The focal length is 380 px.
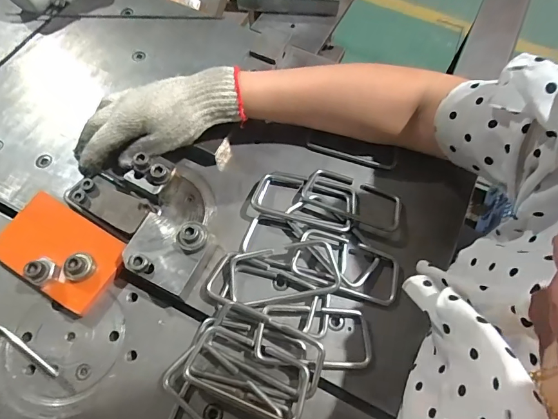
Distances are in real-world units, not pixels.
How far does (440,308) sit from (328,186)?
7.06 inches

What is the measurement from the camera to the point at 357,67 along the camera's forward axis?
0.404 metres

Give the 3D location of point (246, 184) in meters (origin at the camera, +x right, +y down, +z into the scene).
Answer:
(-0.037, -0.028, 0.431)

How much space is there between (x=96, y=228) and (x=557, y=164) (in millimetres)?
406

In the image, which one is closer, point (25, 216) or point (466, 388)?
point (466, 388)

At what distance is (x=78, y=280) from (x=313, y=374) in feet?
0.768

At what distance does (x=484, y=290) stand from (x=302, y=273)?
6.32 inches

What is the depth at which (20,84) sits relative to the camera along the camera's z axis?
481 millimetres

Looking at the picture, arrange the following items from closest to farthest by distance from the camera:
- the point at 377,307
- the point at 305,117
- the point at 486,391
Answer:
the point at 486,391 → the point at 377,307 → the point at 305,117

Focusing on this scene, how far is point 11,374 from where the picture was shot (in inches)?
13.59

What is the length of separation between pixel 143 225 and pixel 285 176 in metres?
0.155

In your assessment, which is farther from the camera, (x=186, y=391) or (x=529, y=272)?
(x=186, y=391)

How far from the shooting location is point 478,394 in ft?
0.805

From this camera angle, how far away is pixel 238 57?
20.19 inches

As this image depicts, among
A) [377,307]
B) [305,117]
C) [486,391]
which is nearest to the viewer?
[486,391]

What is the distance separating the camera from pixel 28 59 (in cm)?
50.2

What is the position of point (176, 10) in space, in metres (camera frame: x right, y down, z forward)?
(-0.146, -0.282, 0.536)

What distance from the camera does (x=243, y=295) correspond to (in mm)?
372

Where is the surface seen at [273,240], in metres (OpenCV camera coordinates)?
(-0.006, 0.032, 0.401)

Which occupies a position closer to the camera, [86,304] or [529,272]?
[529,272]

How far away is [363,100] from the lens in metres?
0.400

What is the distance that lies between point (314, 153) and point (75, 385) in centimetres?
32.8

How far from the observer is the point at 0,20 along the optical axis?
21.27 inches
